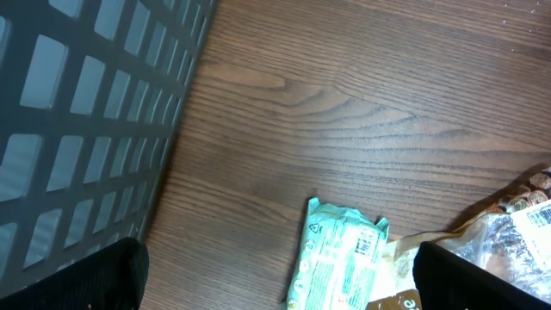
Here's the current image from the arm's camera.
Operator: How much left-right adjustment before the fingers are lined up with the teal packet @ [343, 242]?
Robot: It comes to 0.062 metres right.
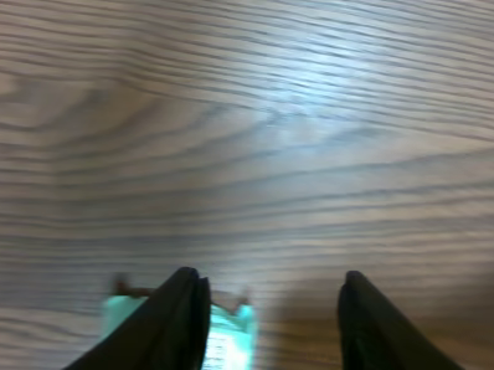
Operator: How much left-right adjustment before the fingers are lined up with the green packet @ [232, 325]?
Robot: It comes to 0.018 metres left.
